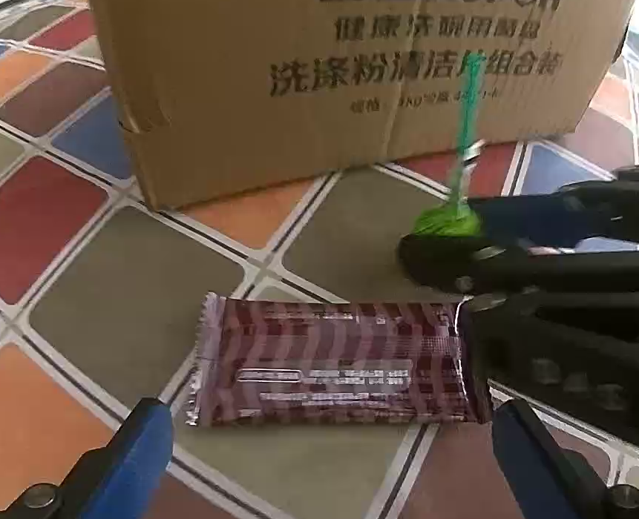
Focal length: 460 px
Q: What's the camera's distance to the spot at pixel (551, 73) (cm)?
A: 17.8
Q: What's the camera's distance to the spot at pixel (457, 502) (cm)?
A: 12.1
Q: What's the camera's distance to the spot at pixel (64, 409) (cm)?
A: 13.1
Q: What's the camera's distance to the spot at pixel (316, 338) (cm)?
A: 14.4
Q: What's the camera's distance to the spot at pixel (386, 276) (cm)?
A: 16.8
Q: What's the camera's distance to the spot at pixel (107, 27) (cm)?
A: 10.6
